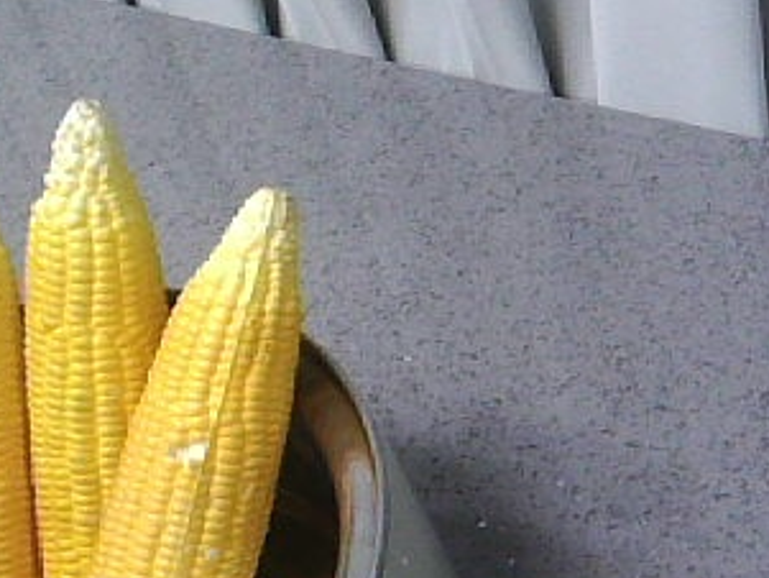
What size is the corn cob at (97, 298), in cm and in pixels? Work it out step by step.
Real size ≈ 13.5 cm
Edges: (97, 103), (97, 530)
Size in the image = 530 − 103 = 427 px
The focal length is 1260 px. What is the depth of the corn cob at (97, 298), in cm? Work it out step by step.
Distance from the camera = focal length × real size / size in the image = 1260 × 13.5 / 427 = 39.8 cm
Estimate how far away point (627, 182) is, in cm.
64.9
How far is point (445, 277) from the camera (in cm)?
62.5
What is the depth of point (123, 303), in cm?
39.6
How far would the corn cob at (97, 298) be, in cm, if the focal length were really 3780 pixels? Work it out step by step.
Distance from the camera = focal length × real size / size in the image = 3780 × 13.5 / 427 = 119.5 cm
